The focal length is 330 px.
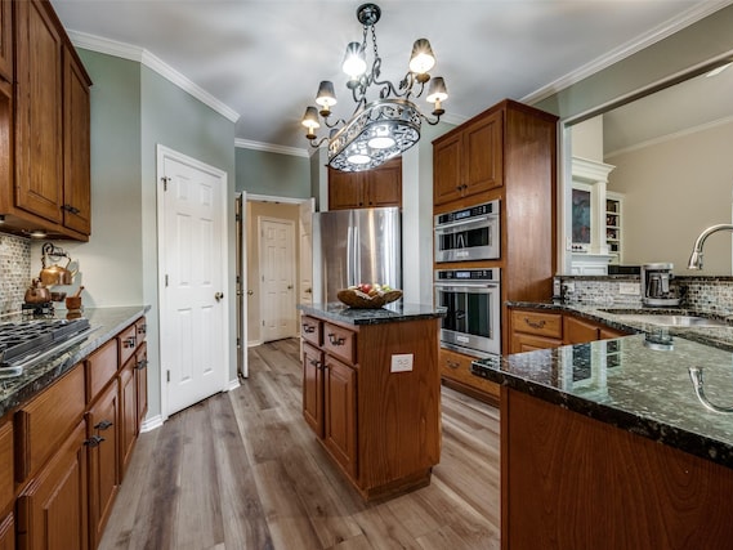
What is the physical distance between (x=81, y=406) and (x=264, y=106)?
2.94 m

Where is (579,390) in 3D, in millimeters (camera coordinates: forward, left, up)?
(615, -387, -212)

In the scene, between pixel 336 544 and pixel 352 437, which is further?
pixel 352 437

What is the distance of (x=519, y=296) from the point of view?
2.72 meters

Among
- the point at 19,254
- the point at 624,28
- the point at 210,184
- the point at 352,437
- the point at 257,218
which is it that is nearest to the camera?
the point at 352,437

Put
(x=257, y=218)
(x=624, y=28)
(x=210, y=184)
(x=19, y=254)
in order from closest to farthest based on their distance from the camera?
(x=19, y=254), (x=624, y=28), (x=210, y=184), (x=257, y=218)

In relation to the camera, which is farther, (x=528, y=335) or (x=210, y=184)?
(x=210, y=184)

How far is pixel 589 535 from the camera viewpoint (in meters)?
0.60

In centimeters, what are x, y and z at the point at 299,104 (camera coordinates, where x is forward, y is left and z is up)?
(317, 65, 164)

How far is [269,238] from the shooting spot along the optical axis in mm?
5524

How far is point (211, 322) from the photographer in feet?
9.89

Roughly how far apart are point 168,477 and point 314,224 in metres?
2.77

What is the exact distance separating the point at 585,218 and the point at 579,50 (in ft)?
7.44

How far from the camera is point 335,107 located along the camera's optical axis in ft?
10.7

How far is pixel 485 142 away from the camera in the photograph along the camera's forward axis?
110 inches

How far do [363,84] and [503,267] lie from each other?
5.73 feet

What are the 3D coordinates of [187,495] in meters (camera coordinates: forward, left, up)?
(1.67, 0.92, -1.13)

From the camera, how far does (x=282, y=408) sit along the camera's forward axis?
109 inches

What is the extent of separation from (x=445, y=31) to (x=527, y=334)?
87.9 inches

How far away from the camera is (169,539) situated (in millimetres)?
1395

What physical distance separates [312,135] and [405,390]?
5.76 ft

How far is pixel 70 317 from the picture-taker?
1.71 meters

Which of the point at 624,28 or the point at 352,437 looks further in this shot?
the point at 624,28
